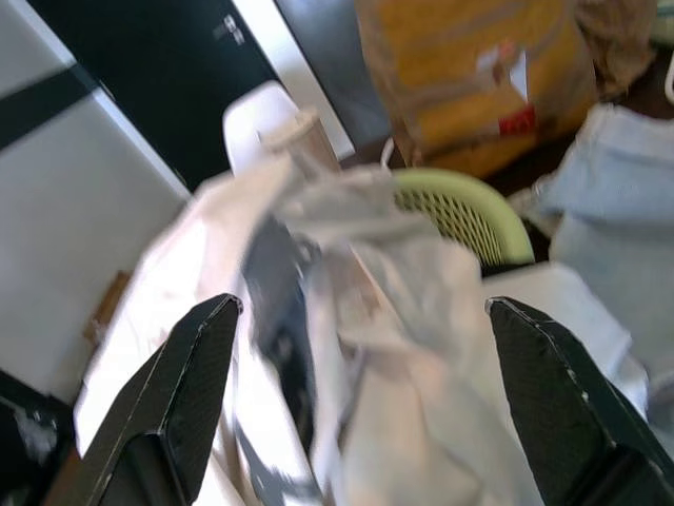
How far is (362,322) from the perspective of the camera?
170mm

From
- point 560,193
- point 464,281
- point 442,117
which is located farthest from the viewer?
point 442,117

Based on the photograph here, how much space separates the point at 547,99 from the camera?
40.4 cm

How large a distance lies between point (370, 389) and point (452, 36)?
1.113ft

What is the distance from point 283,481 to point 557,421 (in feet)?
0.358

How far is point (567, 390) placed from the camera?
76 millimetres

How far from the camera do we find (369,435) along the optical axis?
0.142m

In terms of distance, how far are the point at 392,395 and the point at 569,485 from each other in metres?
0.079

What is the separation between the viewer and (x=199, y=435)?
3.10 inches

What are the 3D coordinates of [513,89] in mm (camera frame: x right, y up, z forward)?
(163, 150, 392)

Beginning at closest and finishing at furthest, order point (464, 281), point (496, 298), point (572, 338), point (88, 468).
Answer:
point (88, 468), point (572, 338), point (496, 298), point (464, 281)

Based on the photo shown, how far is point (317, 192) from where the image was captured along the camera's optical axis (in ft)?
0.821

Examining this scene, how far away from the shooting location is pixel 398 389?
0.152m

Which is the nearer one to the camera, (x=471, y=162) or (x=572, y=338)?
(x=572, y=338)

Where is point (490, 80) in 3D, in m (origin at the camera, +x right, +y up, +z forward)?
(0.140, 0.156, 0.389)

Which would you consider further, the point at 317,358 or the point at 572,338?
the point at 317,358

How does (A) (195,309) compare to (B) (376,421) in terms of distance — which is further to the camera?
(B) (376,421)

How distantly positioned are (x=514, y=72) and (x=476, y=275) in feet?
0.808

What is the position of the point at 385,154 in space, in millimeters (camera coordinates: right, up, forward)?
(74, 148, 652)

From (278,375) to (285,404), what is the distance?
11mm

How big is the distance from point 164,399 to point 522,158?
45.8 cm

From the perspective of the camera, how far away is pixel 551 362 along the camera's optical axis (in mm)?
81

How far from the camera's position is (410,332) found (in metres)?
0.168
